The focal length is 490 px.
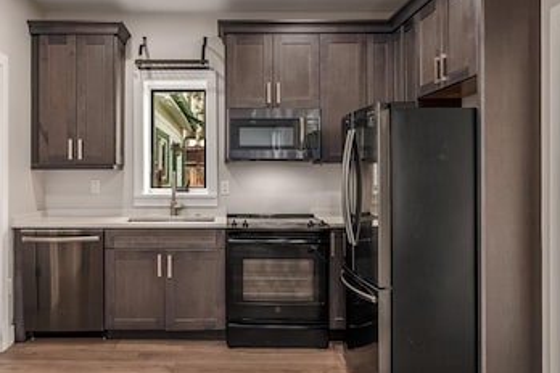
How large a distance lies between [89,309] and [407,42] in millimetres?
3178

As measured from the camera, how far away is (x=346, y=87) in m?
4.10

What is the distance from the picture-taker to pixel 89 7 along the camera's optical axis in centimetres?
400

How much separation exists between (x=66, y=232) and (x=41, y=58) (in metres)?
1.47

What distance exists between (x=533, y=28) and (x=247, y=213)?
2547mm

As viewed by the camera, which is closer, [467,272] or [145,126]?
[467,272]

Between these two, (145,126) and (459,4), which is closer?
(459,4)

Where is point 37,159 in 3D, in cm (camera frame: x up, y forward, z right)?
(22, 387, -203)

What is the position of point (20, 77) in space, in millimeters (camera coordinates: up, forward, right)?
(858, 3626, -2052)

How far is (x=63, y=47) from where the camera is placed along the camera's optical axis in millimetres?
3854

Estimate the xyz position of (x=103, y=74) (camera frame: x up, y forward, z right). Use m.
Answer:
(0.93, 3.88, -1.46)

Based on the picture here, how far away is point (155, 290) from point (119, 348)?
0.49m

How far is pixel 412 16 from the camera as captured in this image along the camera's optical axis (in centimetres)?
362

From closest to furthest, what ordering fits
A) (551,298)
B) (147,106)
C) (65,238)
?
(551,298) → (65,238) → (147,106)

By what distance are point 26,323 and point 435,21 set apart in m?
3.63

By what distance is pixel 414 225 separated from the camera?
2.79 m

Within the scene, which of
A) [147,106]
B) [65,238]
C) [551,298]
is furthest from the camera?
[147,106]

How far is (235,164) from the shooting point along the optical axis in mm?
4315

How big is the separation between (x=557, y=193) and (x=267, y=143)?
2.10m

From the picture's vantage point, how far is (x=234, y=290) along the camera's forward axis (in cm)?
371

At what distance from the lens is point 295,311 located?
3.73 metres

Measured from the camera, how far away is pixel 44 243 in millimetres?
3559

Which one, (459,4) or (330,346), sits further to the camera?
(330,346)
